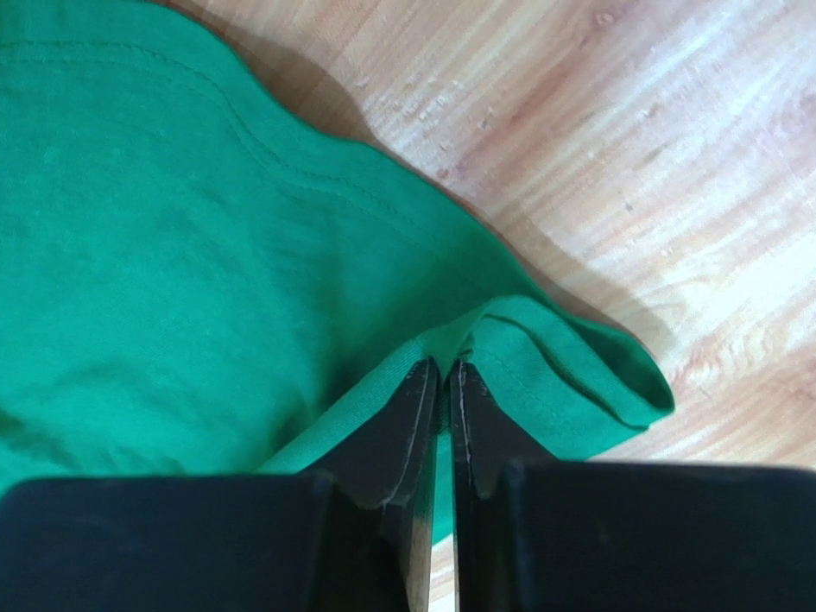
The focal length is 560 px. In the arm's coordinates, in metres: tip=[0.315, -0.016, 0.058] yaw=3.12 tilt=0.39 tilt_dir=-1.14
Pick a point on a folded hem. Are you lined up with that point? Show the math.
Folded hem: at (506, 356)
Where the gripper would land: (465, 293)
Offset right in the picture ~ 0.015 m
Offset up in the picture ~ -0.018 m
Picture right, in the arm's axes = (cos(yaw), sin(yaw)) = (cos(3.12), sin(3.12)) = (-1.000, 0.022)
Picture up, in the arm's axes = (-sin(yaw), cos(yaw)) = (-0.022, -1.000)
Move = offset right * picture right + offset up * picture up = 0.015 * (-1.000, 0.022) + (-0.018) * (-0.022, -1.000) = (-0.015, 0.018) m
Target = tip + move = (0.315, -0.016) + (-0.015, 0.018) = (0.300, 0.002) m
Length of the move = sqrt((-0.015)**2 + 0.018**2) = 0.023 m
Lined up (within 0.02 m)? 0.023 >= 0.02, so no
